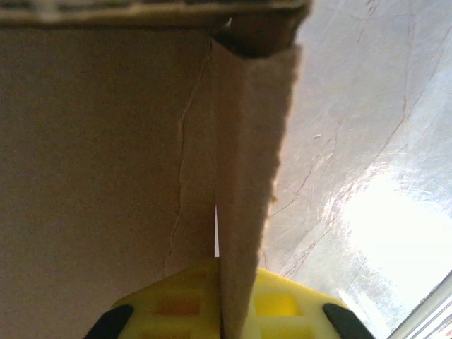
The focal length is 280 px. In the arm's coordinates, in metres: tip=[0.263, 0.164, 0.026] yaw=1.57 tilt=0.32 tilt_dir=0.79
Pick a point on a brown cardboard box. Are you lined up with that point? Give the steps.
Brown cardboard box: pixel (137, 128)
Going straight down, the gripper lands at: (215, 233)
Gap right in the image ≈ -0.021 m
Gap up in the image ≈ 0.043 m
Image right, in the arm's axes = (cos(yaw), sin(yaw)) = (cos(1.57), sin(1.57)) = (0.001, 1.000)
Image up, in the arm's axes = (-sin(yaw), cos(yaw)) = (-1.000, 0.001)
Move = gap right × image right + gap up × image up = -0.021 × (0.001, 1.000) + 0.043 × (-1.000, 0.001) = (-0.043, -0.021) m
New position = tip + move = (0.263, 0.164) + (-0.043, -0.021) = (0.220, 0.143) m
Distance to move = √((-0.043)² + (-0.021)²) = 0.048 m
Lined up (within 0.02 m)? 0.048 ≥ 0.02, so no
